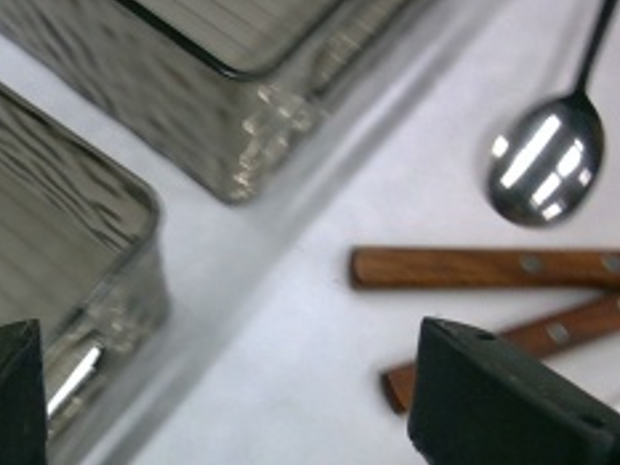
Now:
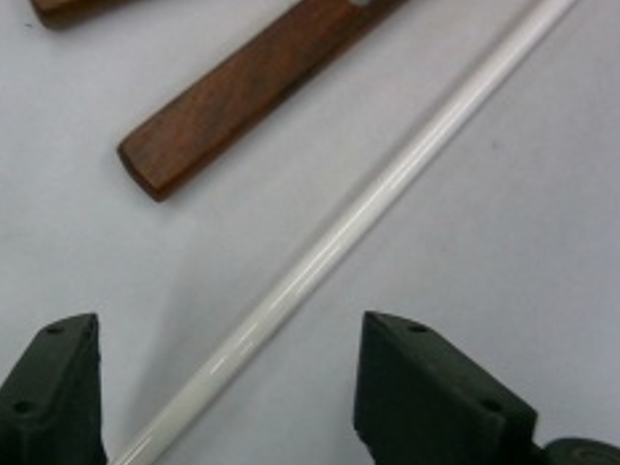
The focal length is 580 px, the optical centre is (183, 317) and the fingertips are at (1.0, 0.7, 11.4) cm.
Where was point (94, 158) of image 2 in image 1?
[358, 372]
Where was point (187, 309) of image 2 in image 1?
out of view
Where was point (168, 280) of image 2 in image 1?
out of view
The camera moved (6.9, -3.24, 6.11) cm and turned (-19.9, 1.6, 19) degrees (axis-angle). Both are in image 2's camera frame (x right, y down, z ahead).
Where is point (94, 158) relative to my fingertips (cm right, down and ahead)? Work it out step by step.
Same point in image 1: (358, 372)
Lens distortion: small
Without the rotation = (358, 372) rotated by (19.9, -1.6, -19) degrees = (323, 110)
Parallax in x = 323 - 94 = 229 px
Pixels from centre = 323 - 183 = 140 px
Depth = (focal length * move right - pixels from centre * move ahead) / parallax = (580 * 6.9 - 140 * 6.11) / 229 = (4002 - 855.4) / 229 = 3146.6 / 229 = 13.7 cm
Right of the camera = (x - centre x) * depth / focal length = (94 - 183) * 13.7 / 580 = -2.1 cm
Down from the camera = (y - centre y) * depth / focal length = (158 - 317) * 13.7 / 580 = -3.8 cm
From the fingertips = (right, down, depth) - fingertips = (-2.1, -3.8, 13.7) - (1.0, 0.7, 11.4) = (-3.1, -4.5, 2.3) cm
Would the fingertips close on that exact spot? no
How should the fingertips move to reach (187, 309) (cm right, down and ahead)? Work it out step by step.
Same point in image 1: out of view, so can't triangulate
Depth by eye: about 13.9 cm
Right of the camera = (x - centre x) * depth / focal length = (187 - 183) * 13.9 / 580 = 0.1 cm
Down from the camera = (y - centre y) * depth / focal length = (309 - 317) * 13.9 / 580 = -0.2 cm
From the fingertips = (right, down, depth) - fingertips = (0.1, -0.2, 13.9) - (1.0, 0.7, 11.4) = (-0.9, -0.9, 2.5) cm
Would the fingertips close on that exact spot? no
